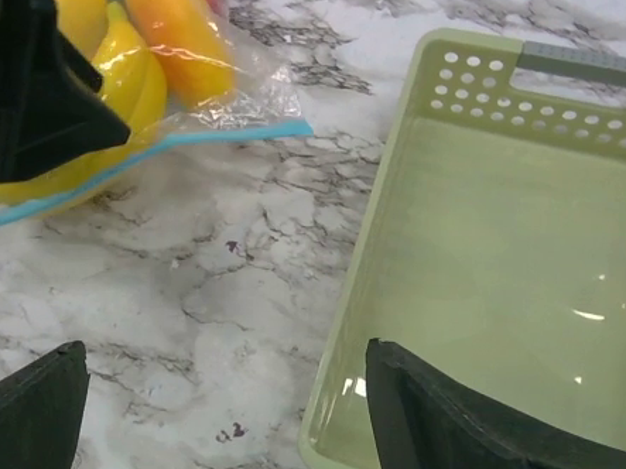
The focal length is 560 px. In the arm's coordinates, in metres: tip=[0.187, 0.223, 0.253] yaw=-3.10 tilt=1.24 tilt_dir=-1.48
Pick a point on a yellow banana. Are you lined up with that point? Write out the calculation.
Yellow banana: pixel (134, 89)
Spot straight below the gripper: (290, 440)
Offset right in the image ~ -0.084 m
Offset up in the image ~ 0.208 m
Image right, in the arm's axes = (cos(yaw), sin(yaw)) = (cos(-3.10), sin(-3.10)) = (-0.999, -0.042)
Image up, in the arm's axes = (-sin(yaw), cos(yaw)) = (0.042, -0.999)
Move = offset right * image right + offset up * image up = -0.084 * (-0.999, -0.042) + 0.208 * (0.042, -0.999) = (0.093, -0.204) m
Goal = tip + move = (0.187, 0.223) + (0.093, -0.204) = (0.280, 0.019) m
Distance to move = sqrt(0.093**2 + (-0.204)**2) = 0.224 m
Lined up (within 0.02 m)? 0.224 >= 0.02, so no
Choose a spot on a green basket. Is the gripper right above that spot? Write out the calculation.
Green basket: pixel (526, 253)
Spot straight below the gripper: (290, 440)
Offset right in the image ~ 0.172 m
Offset up in the image ~ 0.124 m
Image right, in the arm's axes = (cos(yaw), sin(yaw)) = (cos(-3.10), sin(-3.10)) = (-0.999, -0.042)
Image up, in the arm's axes = (-sin(yaw), cos(yaw)) = (0.042, -0.999)
Move = offset right * image right + offset up * image up = 0.172 * (-0.999, -0.042) + 0.124 * (0.042, -0.999) = (-0.167, -0.131) m
Goal = tip + move = (0.187, 0.223) + (-0.167, -0.131) = (0.020, 0.092) m
Distance to move = sqrt((-0.167)**2 + (-0.131)**2) = 0.212 m
Lined up (within 0.02 m)? 0.212 >= 0.02, so no
